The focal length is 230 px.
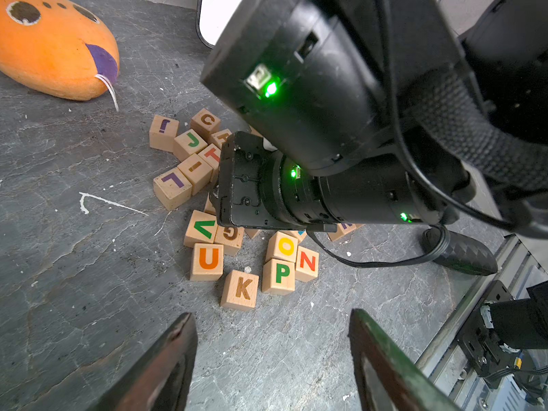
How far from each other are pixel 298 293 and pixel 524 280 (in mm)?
556

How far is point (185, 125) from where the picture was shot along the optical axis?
1.084 feet

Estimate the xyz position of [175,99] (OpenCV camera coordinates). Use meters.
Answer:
(-0.150, -0.152, 0.344)

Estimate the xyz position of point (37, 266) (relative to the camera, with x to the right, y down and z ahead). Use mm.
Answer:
(-209, 50, 203)

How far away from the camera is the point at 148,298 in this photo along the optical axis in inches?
8.89

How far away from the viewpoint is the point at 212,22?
1.064 ft

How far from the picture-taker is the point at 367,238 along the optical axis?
1.244ft

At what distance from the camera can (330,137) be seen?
8.3cm

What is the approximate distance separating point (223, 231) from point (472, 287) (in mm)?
468

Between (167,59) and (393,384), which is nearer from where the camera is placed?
(393,384)

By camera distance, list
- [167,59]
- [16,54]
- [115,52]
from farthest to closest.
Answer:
[167,59], [115,52], [16,54]

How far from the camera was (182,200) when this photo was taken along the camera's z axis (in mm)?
270

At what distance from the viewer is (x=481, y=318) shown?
1.261 feet

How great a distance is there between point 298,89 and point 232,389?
25.3 centimetres

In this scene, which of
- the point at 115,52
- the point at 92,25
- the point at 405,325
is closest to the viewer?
the point at 92,25

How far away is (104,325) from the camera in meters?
0.20

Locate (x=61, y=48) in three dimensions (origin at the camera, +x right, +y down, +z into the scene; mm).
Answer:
(-205, -142, 213)

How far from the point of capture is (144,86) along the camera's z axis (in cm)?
33.2

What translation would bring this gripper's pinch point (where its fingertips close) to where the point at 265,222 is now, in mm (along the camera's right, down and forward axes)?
(-6, -35, 79)

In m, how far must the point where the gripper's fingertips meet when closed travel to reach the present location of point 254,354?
0.18

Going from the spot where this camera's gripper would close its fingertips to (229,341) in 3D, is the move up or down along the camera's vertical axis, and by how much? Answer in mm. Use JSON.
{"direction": "down", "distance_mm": 82}

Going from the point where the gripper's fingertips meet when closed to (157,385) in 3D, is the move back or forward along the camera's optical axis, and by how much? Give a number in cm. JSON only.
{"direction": "back", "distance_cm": 2.7}

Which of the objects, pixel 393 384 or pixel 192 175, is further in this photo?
pixel 192 175

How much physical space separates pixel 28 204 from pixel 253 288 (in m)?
0.23

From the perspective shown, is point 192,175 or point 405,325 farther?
point 405,325

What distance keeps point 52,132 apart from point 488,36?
0.37 metres

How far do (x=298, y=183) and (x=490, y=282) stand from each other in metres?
0.54
